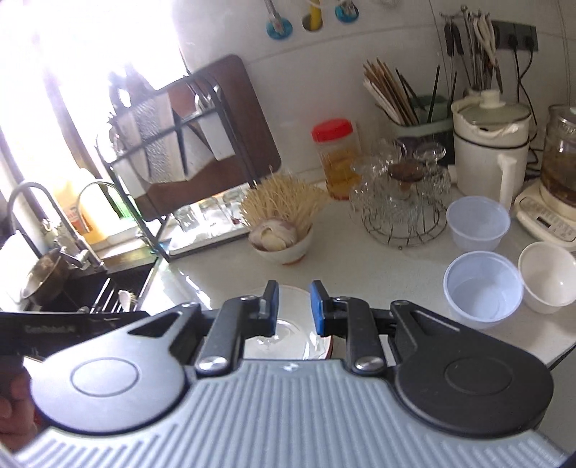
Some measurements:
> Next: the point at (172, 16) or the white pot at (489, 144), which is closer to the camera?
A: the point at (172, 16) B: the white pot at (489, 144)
B
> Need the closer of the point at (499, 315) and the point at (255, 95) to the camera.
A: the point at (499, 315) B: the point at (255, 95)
A
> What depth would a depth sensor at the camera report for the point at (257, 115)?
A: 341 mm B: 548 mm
B
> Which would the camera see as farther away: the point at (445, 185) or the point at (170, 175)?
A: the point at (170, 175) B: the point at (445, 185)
A
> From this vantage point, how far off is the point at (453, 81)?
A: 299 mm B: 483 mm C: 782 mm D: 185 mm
B
